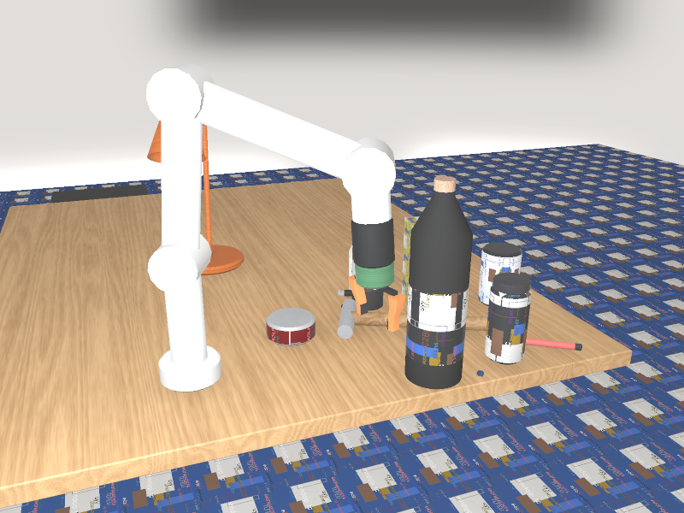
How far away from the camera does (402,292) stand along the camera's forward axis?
1272 mm

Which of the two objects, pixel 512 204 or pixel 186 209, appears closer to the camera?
pixel 186 209

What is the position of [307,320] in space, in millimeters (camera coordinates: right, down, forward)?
(-59, 109, 1097)

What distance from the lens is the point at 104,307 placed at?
1.224 meters

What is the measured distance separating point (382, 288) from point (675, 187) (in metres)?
4.987

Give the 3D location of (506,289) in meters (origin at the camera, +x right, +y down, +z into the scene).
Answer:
(0.252, 0.050, 0.983)

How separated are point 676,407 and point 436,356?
1.715 m

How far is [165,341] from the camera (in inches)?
43.21

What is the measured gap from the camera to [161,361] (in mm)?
967

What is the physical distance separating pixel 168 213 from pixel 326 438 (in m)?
1.387

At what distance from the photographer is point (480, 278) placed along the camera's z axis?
1.235 metres

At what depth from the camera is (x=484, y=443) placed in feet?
6.767

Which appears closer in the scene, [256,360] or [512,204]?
[256,360]

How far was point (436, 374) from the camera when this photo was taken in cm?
95.2

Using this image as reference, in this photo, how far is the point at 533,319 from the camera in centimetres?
118.3

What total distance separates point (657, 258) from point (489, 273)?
2.848 metres

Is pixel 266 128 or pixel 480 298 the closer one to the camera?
pixel 266 128
